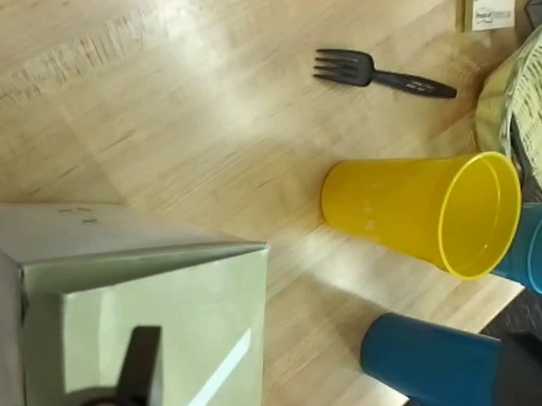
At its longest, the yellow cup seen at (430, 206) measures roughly 0.137 m.
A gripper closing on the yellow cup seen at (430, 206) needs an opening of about 0.072 m.
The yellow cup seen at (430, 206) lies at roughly 0.394 m from the camera.
